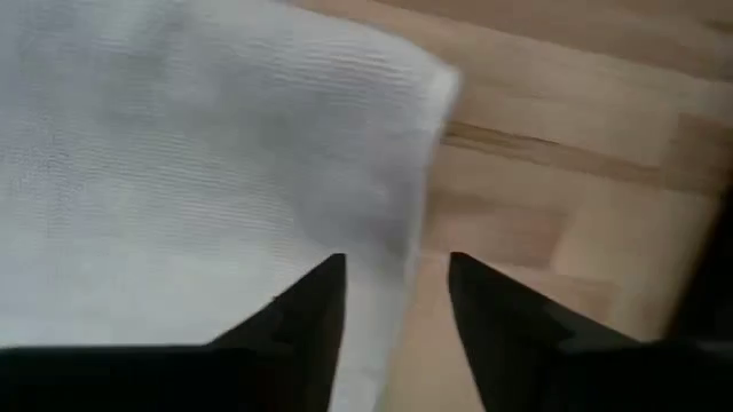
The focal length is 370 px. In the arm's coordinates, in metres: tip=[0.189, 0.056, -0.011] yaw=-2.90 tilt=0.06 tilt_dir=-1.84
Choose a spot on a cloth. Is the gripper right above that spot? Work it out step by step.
Cloth: at (196, 149)
Going straight down, the gripper lands at: (397, 250)
Error right in the picture ≈ -0.061 m
Error up in the picture ≈ 0.034 m
Picture right, in the arm's axes = (cos(yaw), sin(yaw)) = (cos(-2.90), sin(-2.90)) = (-0.971, -0.239)
Picture up, in the arm's axes = (-sin(yaw), cos(yaw)) = (0.239, -0.971)
Move = error right × picture right + error up × picture up = -0.061 × (-0.971, -0.239) + 0.034 × (0.239, -0.971) = (0.067, -0.018) m
New position = tip + move = (0.189, 0.056) + (0.067, -0.018) = (0.256, 0.038) m
Length of the move = √(0.067² + (-0.018)²) = 0.069 m
Lined up (within 0.02 m)? 0.069 ≥ 0.02, so no
